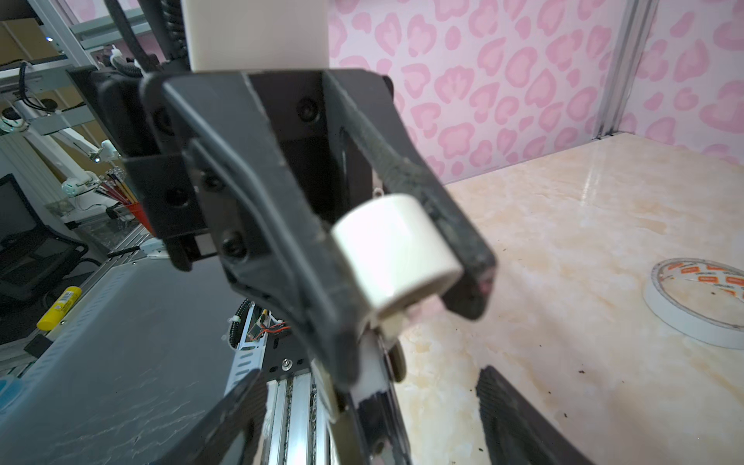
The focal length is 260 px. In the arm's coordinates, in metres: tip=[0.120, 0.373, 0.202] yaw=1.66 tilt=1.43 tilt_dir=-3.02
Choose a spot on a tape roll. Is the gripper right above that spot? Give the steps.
Tape roll: at (667, 310)
Going straight down, the gripper lands at: (366, 381)
Gap right in the picture: about 0.273 m
Gap up in the picture: about 0.124 m
Picture right, in the arm's axes = (cos(yaw), sin(yaw)) = (cos(1.66), sin(1.66)) = (-0.089, 0.996)
Picture up, in the arm's axes = (-sin(yaw), cos(yaw)) = (-0.996, -0.089)
Move = gap right * picture right + gap up * picture up = 0.273 * (-0.089, 0.996) + 0.124 * (-0.996, -0.089) = (-0.148, 0.261) m
Target = tip + move = (0.120, 0.373) + (-0.148, 0.261) = (-0.028, 0.634) m
Length of the move = sqrt((-0.148)^2 + 0.261^2) = 0.300 m
Lined up (within 0.02 m)? 0.300 >= 0.02, so no
